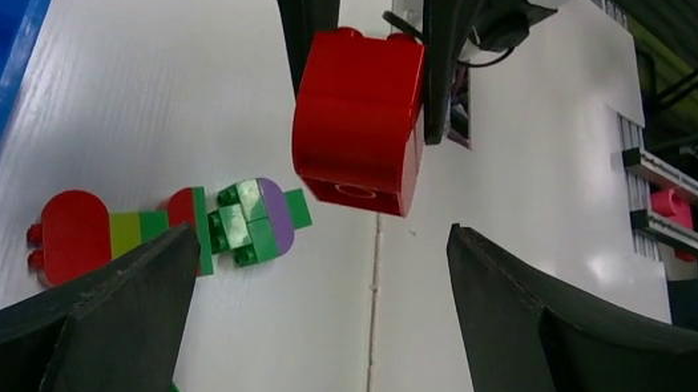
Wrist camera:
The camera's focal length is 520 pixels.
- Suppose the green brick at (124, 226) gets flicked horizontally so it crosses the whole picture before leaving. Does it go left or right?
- Right.
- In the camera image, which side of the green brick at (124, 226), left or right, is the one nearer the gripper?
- Right.
